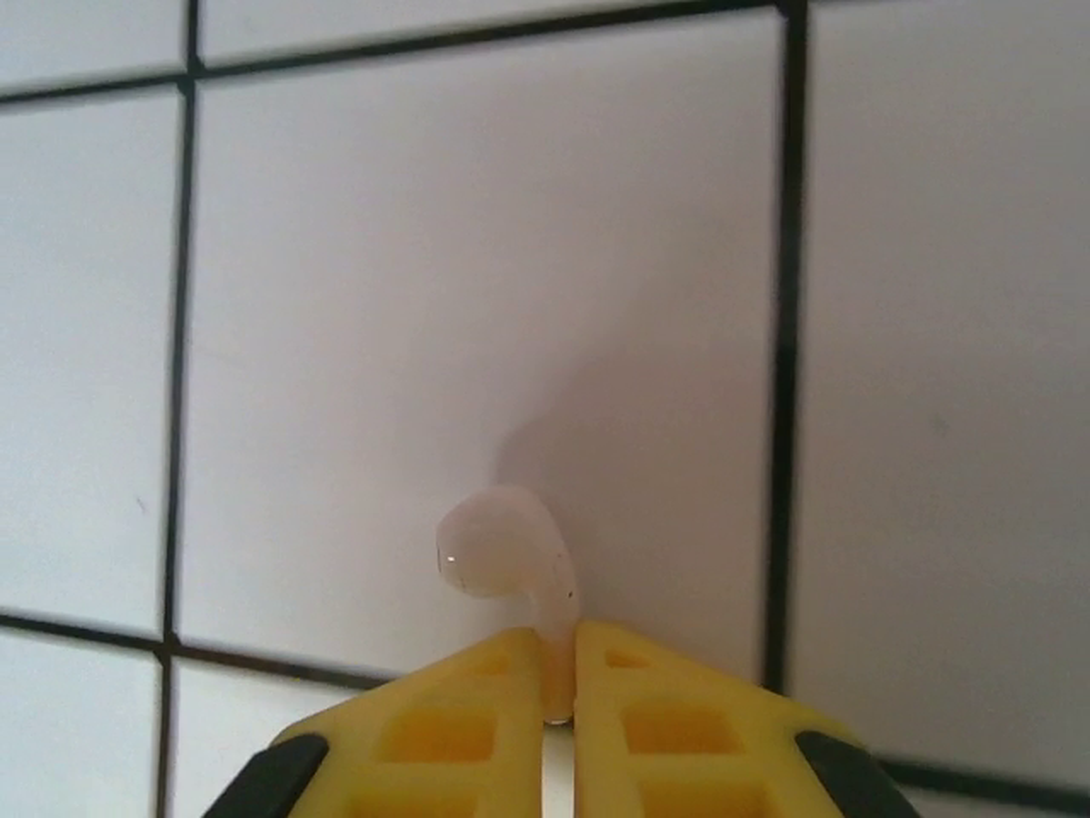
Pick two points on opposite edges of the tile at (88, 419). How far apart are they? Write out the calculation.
Physical span ~ 9.3 cm
Edge pixels: (88, 104), (88, 617)
Apparent span = 617 - 104 = 513 px
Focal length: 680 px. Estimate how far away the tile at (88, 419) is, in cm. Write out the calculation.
Distance from the camera = focal length * physical span / apparent span = 680 * 9.3 / 513 = 12.3 cm
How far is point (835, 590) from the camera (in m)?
0.09
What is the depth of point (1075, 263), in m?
0.08
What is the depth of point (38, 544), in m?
0.12
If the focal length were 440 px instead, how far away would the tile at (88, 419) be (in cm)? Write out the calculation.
Distance from the camera = focal length * physical span / apparent span = 440 * 9.3 / 513 = 8.0 cm
